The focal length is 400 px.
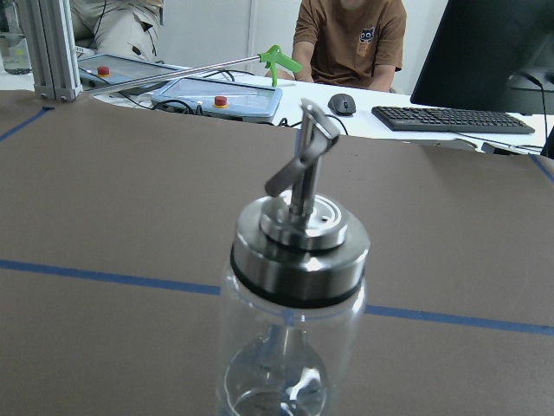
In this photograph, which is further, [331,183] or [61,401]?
[331,183]

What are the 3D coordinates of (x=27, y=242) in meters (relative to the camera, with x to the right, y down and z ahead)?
(-0.233, 0.033, 0.371)

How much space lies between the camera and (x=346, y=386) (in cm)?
28.3

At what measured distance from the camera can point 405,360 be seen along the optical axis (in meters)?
0.31

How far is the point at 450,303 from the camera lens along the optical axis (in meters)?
0.37

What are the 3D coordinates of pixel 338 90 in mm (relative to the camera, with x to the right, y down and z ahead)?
(192, -372, 1284)

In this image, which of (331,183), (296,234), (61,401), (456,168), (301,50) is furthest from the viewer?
(301,50)

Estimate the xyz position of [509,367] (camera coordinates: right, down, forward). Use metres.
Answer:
(0.182, 0.126, 0.314)

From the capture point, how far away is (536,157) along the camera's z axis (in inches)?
27.03

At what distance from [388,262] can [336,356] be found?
268 mm

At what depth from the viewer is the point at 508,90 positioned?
77.6cm

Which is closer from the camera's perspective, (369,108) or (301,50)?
(369,108)

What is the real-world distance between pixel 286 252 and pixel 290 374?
0.05m

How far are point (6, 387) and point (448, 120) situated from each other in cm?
111.5

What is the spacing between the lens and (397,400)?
0.28 m

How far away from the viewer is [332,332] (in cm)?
14.7

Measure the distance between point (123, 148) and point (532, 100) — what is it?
0.78 m

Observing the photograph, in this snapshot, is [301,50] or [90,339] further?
[301,50]

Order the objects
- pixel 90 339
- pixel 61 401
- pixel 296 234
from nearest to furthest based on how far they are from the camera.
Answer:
pixel 296 234 < pixel 61 401 < pixel 90 339

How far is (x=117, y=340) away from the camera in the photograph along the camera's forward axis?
293 millimetres

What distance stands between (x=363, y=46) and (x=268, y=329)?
1.73m

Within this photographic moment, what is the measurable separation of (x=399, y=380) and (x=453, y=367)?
49mm

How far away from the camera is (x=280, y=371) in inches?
6.01
